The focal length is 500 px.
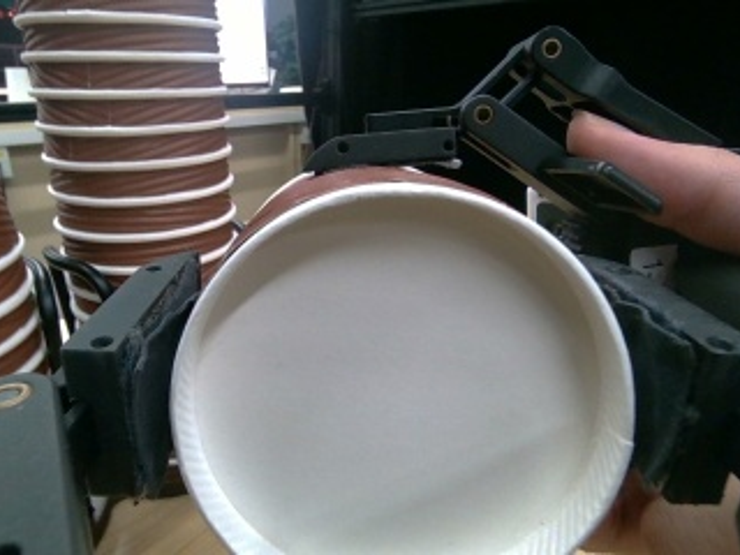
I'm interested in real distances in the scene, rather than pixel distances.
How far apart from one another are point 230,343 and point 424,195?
0.128 ft

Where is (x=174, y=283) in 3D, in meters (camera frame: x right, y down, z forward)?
(-0.037, 0.001, 0.092)

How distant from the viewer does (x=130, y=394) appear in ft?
0.241

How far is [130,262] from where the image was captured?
8.59 inches

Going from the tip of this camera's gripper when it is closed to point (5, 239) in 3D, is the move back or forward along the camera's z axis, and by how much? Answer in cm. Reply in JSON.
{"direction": "forward", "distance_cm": 6.5}

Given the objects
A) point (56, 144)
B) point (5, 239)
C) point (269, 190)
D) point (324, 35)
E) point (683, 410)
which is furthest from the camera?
point (269, 190)

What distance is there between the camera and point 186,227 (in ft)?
0.735

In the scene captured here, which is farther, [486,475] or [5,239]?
[5,239]

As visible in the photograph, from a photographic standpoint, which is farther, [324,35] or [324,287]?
[324,35]

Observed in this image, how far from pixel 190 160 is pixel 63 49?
6.3cm

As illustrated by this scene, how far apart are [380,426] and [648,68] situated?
1.227 m

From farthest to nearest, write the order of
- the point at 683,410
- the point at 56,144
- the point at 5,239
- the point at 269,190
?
the point at 269,190, the point at 56,144, the point at 5,239, the point at 683,410

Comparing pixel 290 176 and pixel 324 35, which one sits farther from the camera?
pixel 290 176

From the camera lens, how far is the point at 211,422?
0.267ft

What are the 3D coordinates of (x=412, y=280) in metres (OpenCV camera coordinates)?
(0.007, 0.001, 0.081)

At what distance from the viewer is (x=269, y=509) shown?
0.082 metres

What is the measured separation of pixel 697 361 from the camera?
0.075 m

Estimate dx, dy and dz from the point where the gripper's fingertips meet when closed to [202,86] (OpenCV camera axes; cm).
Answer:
(-7.4, -8.6, 10.2)

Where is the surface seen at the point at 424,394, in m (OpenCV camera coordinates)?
(0.009, 0.019, 0.083)

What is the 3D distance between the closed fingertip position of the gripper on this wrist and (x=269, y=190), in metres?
1.938

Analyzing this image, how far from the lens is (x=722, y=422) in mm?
76

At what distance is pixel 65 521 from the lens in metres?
0.047

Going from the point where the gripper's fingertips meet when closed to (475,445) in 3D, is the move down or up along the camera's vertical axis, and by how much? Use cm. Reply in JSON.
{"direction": "down", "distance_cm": 2.6}

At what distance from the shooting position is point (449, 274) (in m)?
0.082

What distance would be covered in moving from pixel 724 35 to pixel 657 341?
1187 millimetres

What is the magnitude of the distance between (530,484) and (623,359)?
1.01 inches
